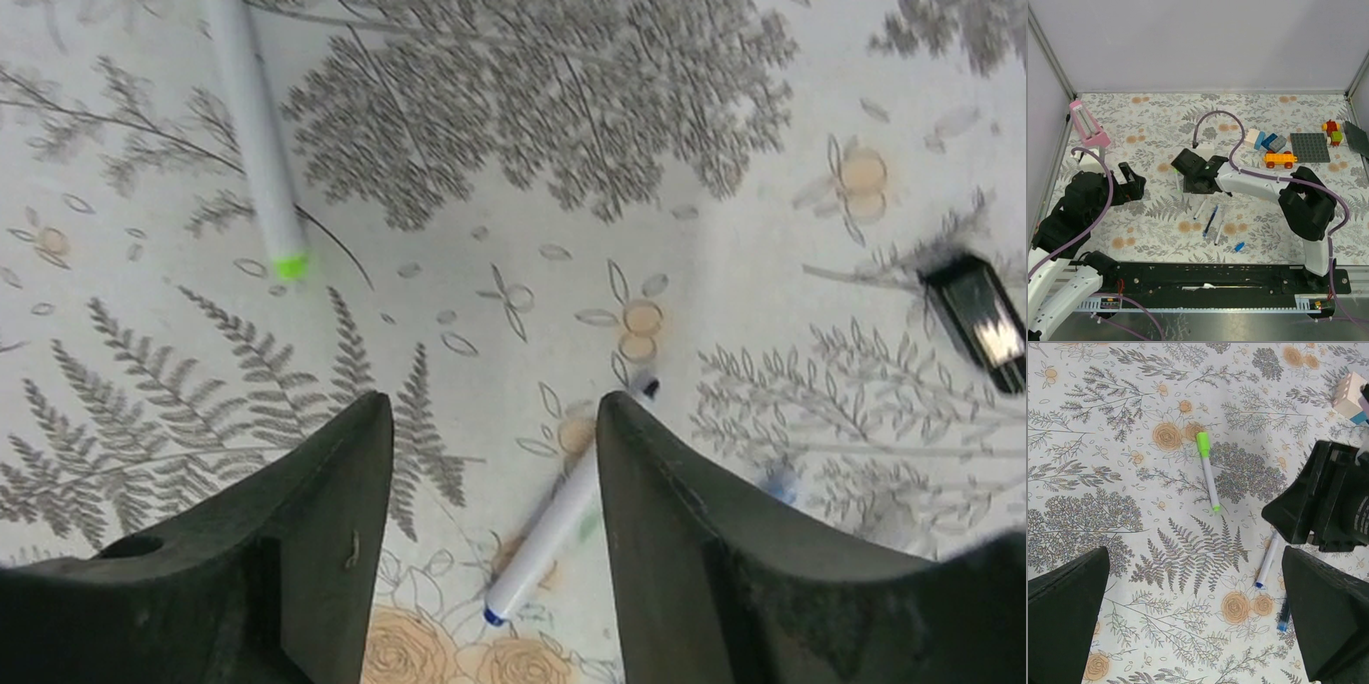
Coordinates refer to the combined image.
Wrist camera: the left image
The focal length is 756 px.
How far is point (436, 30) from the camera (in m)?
0.178
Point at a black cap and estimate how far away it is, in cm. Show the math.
Location: (983, 318)
Edges: (949, 262), (1024, 390)
Apparent size = sqrt((1024 - 949)^2 + (390 - 262)^2) = 148 px
Real size: about 3.5 cm
Depth = focal length * real size / apparent size = 756 * 3.5 / 148 = 17.9 cm
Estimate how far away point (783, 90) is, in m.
0.171
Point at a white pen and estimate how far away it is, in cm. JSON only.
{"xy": [558, 518], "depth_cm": 21.1}
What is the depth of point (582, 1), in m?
0.171
